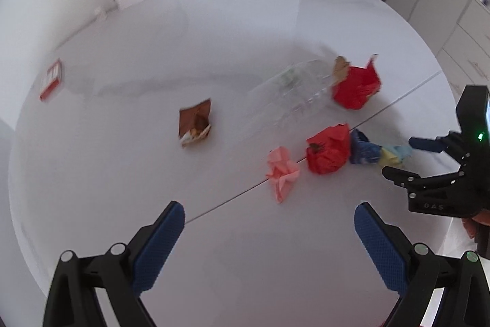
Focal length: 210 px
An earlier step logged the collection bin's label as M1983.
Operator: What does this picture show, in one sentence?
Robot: Two black grippers with blue pads are at a white table strewn with colourful crumpled scraps.
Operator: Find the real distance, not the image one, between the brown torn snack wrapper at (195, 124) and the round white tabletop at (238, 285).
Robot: Approx. 20 cm
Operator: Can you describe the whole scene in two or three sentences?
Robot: Several crumpled wrappers or bits of paper, in red, pink, brown, blue and yellow, are scattered on a white tabletop, along with a clear plastic-looking piece. A gripper with blue pads reaches in from the bottom edge, and another black gripper with blue pads comes in from the right. A small red and white item lies off to the left, and pale drawers are visible in the top right corner.
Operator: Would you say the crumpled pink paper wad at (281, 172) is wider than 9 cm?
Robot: No
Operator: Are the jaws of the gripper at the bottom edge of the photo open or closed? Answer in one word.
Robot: Open
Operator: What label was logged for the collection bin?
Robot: The collection bin's label was logged as M1983.
